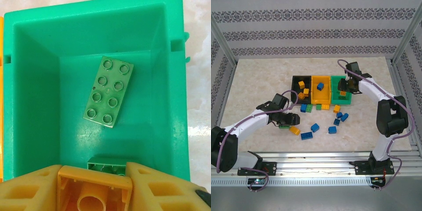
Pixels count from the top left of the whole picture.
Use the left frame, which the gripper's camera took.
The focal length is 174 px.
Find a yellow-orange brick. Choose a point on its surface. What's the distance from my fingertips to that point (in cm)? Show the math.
Where the fingertips would meet: at (92, 172), depth ≈ 9.3 cm
Yellow-orange brick: at (93, 193), depth ≈ 7.6 cm
Forward = object depth - fingertip depth = 7.6 - 9.3 = -1.7 cm
Right of the fingertips ≈ 0.0 cm
Down from the fingertips ≈ 0.3 cm
Distance = √(forward² + right² + down²) = √((-1.7)² + 0.0² + 0.3²) = 1.7 cm
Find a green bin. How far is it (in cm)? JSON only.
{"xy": [39, 88], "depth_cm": 15.2}
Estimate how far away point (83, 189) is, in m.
0.08
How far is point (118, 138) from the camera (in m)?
0.18
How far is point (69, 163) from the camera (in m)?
0.19
